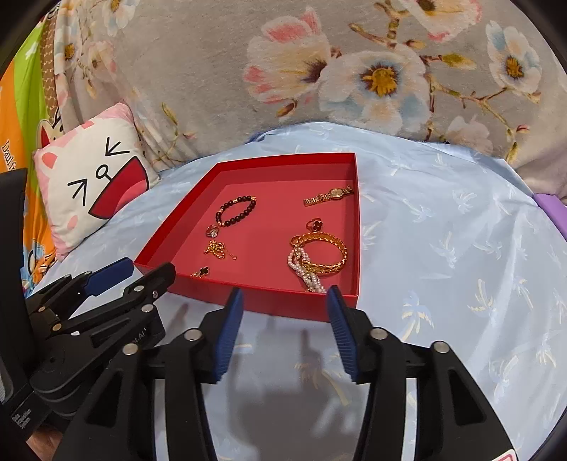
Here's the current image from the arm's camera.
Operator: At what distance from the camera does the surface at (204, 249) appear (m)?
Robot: 0.281 meters
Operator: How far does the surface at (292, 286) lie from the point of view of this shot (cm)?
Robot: 21.7 centimeters
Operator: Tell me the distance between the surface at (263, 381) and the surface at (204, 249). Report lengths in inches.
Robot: 7.4 inches
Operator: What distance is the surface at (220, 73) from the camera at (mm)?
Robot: 339 millimeters
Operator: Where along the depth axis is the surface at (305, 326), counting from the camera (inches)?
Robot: 7.2 inches
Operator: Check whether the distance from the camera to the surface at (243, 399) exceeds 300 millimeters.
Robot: nope
